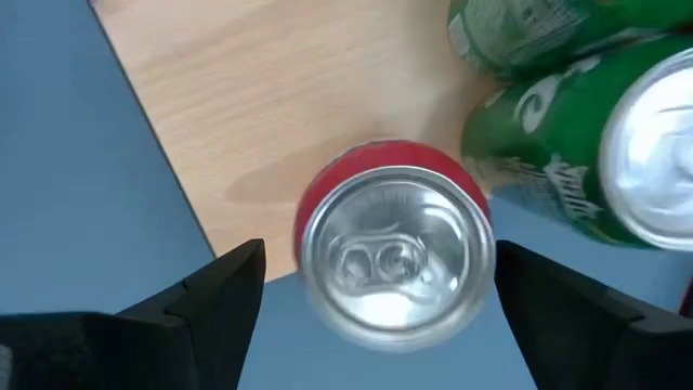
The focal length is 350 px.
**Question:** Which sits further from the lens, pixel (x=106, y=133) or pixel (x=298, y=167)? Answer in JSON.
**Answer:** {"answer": "pixel (x=106, y=133)"}

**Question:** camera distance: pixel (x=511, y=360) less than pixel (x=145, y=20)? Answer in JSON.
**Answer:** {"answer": false}

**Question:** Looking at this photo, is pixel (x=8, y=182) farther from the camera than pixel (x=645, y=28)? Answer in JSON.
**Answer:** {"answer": true}

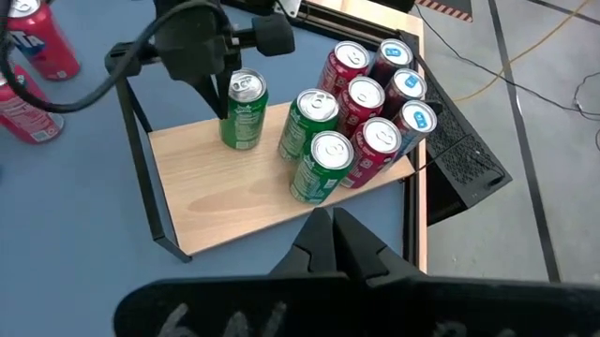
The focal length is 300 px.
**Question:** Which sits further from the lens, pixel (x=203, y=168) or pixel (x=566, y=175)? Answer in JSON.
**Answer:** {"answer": "pixel (x=566, y=175)"}

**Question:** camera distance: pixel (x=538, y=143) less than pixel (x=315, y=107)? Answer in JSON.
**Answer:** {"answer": false}

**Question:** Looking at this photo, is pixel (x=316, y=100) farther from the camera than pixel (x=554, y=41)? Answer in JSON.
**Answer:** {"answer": false}

